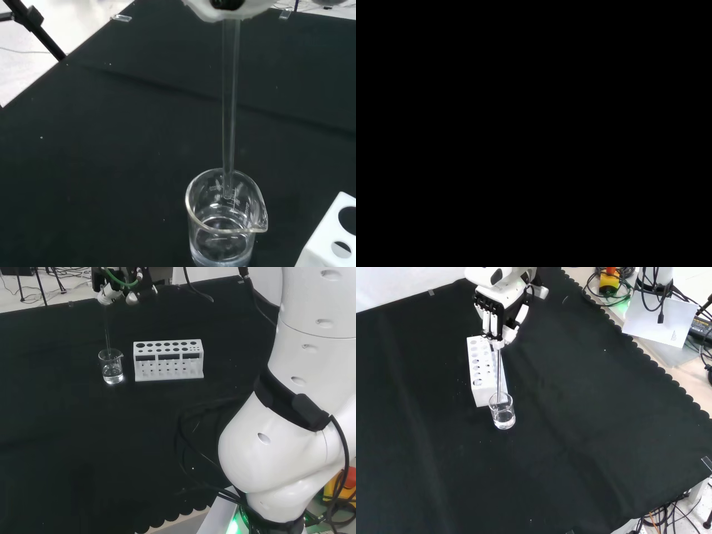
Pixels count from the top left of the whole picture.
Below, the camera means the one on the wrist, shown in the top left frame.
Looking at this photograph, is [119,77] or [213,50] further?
[213,50]

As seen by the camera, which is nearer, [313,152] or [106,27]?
[313,152]

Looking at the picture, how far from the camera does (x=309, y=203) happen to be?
0.401 metres

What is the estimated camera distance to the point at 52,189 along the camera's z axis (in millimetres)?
434

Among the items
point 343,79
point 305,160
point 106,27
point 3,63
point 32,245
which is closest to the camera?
point 32,245

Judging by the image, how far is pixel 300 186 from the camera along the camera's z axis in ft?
1.371

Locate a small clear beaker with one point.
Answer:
(226,225)

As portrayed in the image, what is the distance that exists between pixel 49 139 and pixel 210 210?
273mm

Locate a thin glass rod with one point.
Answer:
[229,106]

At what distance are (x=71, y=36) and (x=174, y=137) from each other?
1.933 meters

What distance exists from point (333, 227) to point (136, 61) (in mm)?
454

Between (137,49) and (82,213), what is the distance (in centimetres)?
36.3

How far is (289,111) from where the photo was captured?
513 millimetres

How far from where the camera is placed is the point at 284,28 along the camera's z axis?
68.3 cm

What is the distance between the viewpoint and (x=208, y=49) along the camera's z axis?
646 mm

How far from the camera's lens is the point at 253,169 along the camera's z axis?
1.444 feet

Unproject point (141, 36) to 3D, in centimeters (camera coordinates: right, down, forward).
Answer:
(-7.6, -20.0, 69.3)

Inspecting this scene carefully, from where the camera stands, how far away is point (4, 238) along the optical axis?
0.389 metres

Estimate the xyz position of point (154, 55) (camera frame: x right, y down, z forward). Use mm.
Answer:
(-49, -149, 641)
